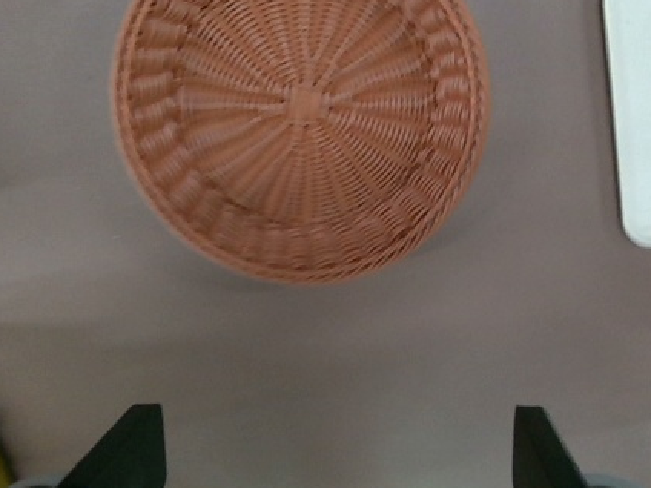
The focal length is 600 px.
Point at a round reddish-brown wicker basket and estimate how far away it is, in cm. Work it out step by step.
Pixel: (300, 85)
Endpoints: (112, 92), (487, 92)
Span in pixels = 487 - 112 = 375 px
True span ~ 28.6 cm
Depth = focal length * true span / span in pixels = 600 * 28.6 / 375 = 45.8 cm
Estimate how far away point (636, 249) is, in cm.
59.4
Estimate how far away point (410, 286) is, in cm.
57.8
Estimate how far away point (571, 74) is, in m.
0.535
